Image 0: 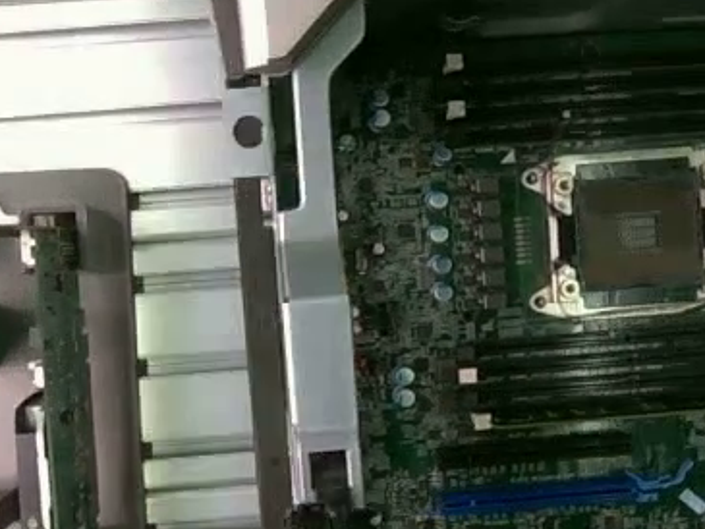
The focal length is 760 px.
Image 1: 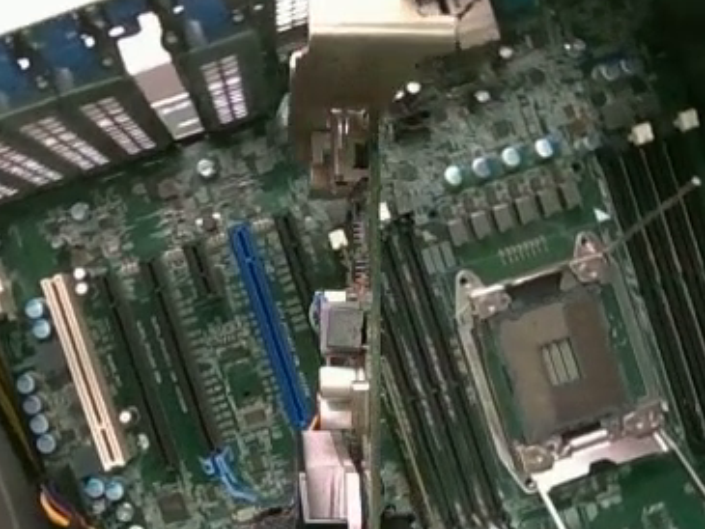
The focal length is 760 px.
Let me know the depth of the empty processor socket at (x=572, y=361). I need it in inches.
13.4
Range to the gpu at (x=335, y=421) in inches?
5.9
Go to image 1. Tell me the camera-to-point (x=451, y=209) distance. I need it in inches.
13.3
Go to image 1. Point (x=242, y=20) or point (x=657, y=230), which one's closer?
point (x=242, y=20)
